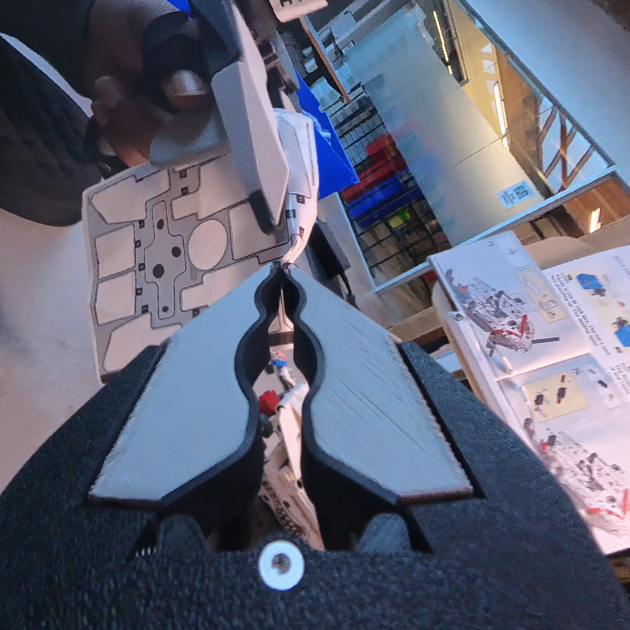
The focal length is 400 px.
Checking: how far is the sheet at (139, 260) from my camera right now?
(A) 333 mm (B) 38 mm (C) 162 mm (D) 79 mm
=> (C)
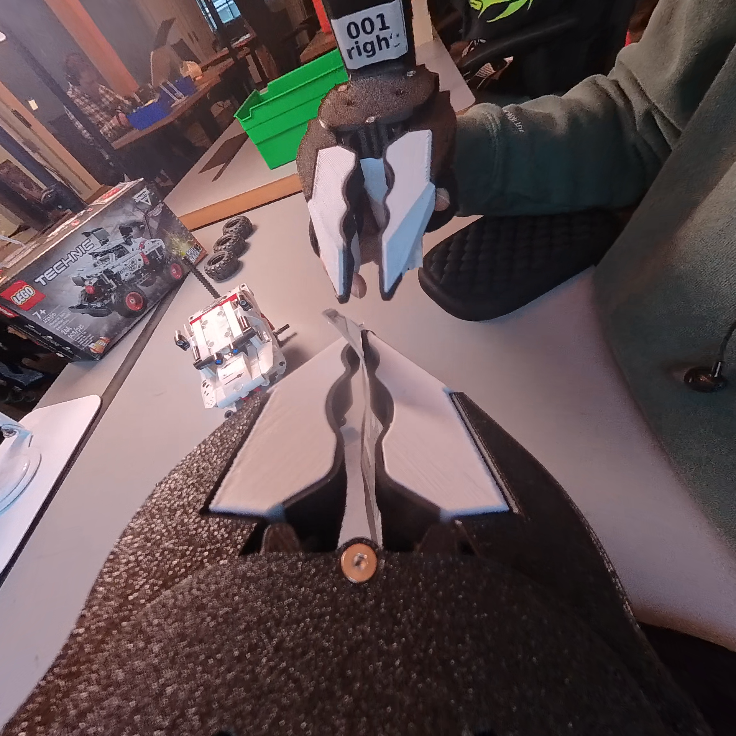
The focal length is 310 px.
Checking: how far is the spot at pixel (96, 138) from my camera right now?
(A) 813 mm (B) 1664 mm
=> (B)
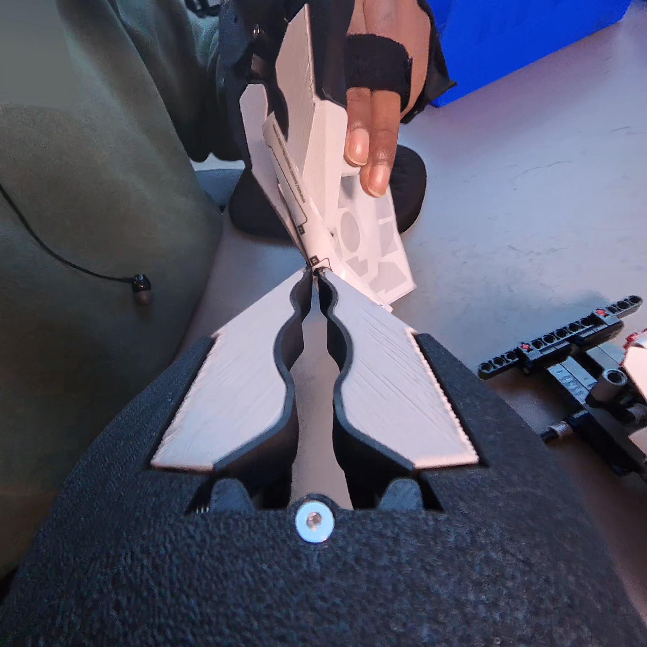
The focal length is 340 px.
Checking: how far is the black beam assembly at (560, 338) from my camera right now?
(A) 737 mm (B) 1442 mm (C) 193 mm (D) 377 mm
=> (C)
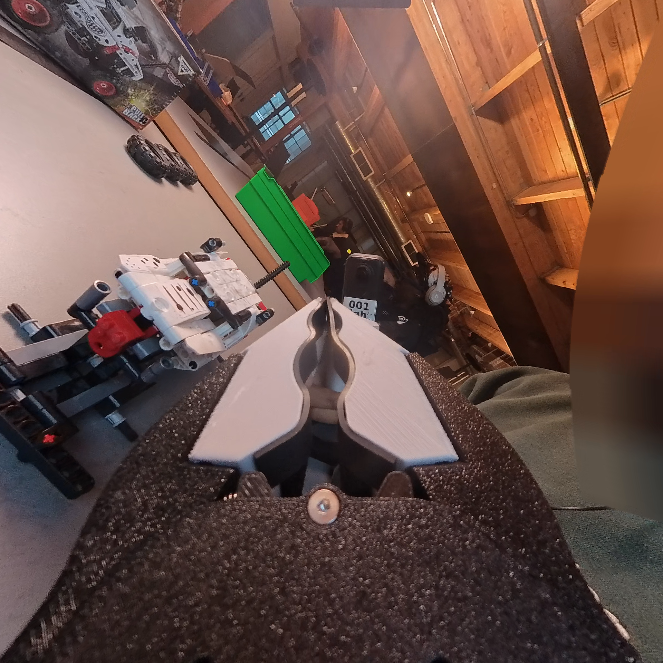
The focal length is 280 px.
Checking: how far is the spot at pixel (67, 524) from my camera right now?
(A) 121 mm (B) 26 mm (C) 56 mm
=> (A)
